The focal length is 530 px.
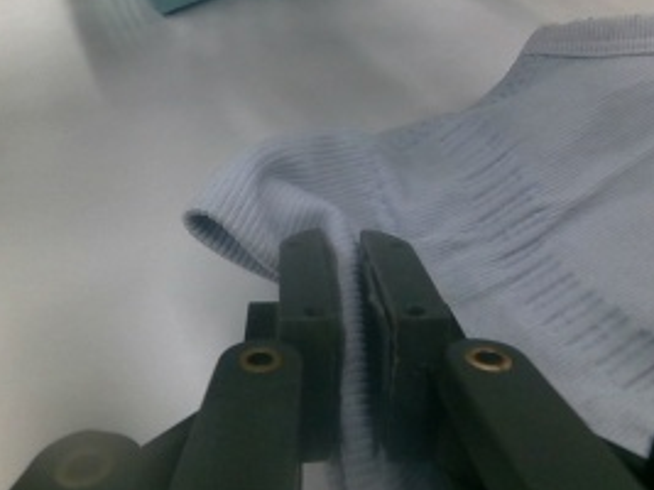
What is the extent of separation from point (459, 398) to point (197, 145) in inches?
5.76

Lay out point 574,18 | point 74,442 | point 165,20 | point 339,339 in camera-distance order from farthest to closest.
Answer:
point 165,20
point 574,18
point 339,339
point 74,442

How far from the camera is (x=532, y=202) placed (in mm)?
149

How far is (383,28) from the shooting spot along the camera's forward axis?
0.214 m

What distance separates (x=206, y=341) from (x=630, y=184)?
0.397 ft

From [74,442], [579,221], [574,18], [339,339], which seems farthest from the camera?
[574,18]

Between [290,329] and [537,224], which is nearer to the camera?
[290,329]

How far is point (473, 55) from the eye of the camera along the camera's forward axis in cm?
19.8

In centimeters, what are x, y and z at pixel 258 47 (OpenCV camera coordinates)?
(-2.8, -8.1, 21.7)

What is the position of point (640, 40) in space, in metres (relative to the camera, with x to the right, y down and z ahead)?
(0.102, -0.067, 0.179)

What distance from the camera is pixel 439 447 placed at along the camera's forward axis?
7.9cm

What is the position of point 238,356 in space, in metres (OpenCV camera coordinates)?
(-0.012, 0.015, 0.072)

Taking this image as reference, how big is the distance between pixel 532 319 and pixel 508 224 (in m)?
0.036

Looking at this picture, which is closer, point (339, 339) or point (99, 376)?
point (339, 339)

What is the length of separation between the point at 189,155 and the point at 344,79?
0.209 ft

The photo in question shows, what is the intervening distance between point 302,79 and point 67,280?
110mm

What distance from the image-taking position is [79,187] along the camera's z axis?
0.601 ft

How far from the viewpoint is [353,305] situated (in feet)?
0.329

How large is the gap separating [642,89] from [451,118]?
0.058 m

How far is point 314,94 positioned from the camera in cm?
19.6

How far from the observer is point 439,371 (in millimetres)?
75

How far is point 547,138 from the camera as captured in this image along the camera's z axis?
166 mm

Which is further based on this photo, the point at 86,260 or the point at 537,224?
the point at 86,260
